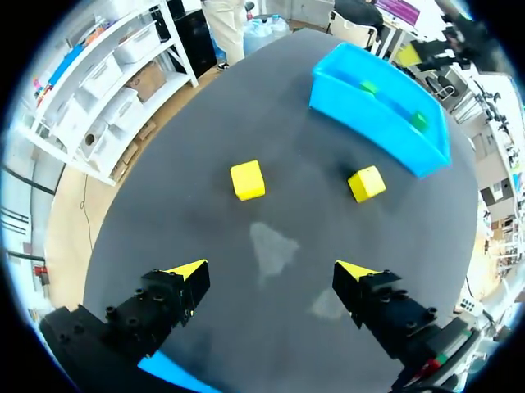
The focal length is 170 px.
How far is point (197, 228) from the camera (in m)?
0.196
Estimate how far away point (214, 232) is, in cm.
19.5
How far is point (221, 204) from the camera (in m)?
0.203
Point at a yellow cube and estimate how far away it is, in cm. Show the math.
Position in the image: (247, 176)
Opposite edges: (233, 185), (262, 177)
Size in the image = sqrt((262 - 233)**2 + (185 - 177)**2) = 30 px
Real size ~ 3.2 cm
Depth = focal length * real size / size in the image = 170 * 3.2 / 30 = 18.1 cm
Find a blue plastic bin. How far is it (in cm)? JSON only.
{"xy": [380, 114], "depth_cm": 16.7}
